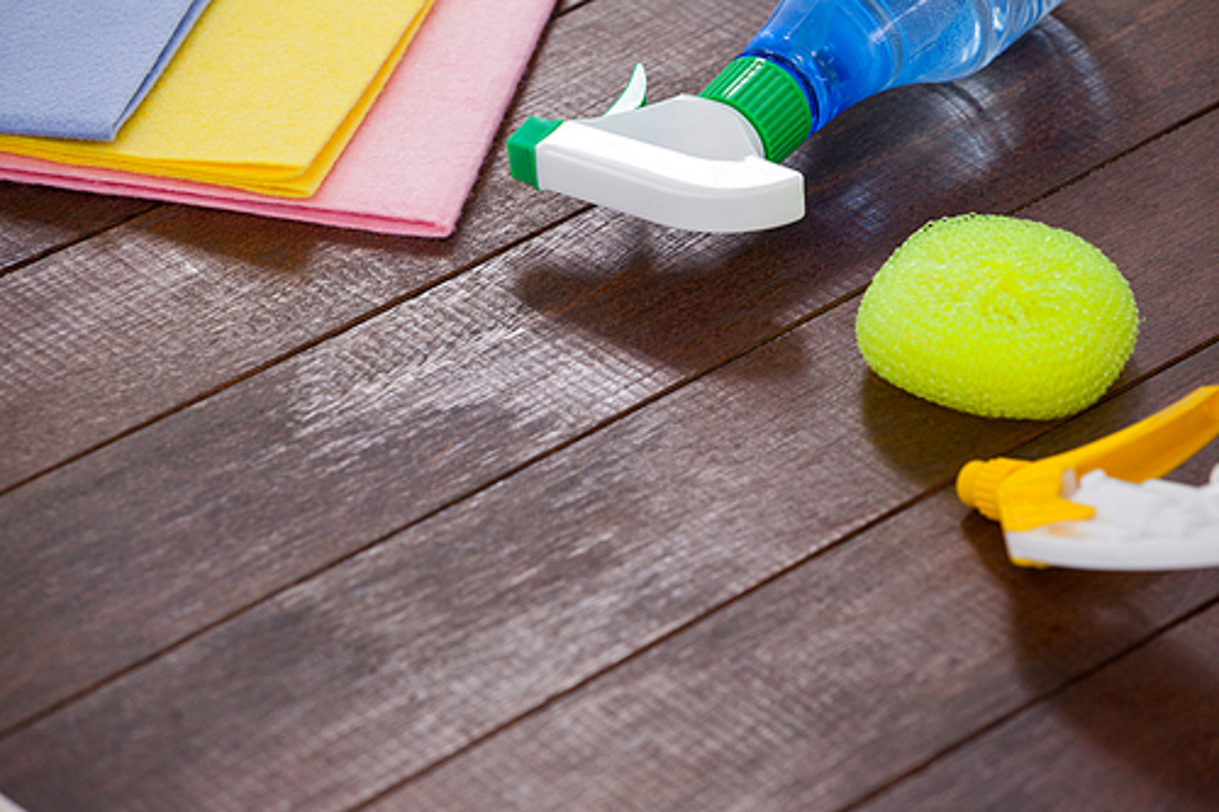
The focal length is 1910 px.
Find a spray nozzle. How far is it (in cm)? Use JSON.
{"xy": [664, 162], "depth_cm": 59.3}
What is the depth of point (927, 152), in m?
0.654
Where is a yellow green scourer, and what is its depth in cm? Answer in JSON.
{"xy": [998, 318], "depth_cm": 54.7}
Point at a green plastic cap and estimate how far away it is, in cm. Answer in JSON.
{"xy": [766, 103], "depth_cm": 61.1}
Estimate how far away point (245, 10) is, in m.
0.708
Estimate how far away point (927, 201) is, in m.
0.637
